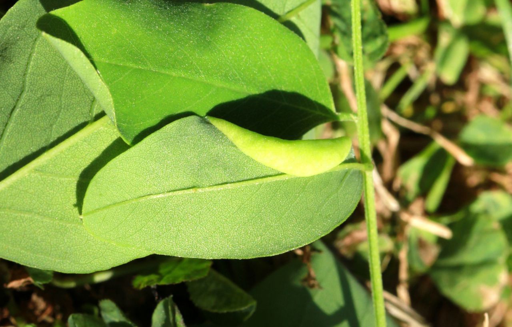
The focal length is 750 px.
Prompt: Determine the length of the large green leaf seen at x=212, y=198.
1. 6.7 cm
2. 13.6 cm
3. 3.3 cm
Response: 3

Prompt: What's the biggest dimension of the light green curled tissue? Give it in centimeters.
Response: 1.7 cm

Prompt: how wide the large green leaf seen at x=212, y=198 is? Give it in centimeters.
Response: 1.6 cm

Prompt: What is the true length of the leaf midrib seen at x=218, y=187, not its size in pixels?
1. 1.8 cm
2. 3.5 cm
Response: 2

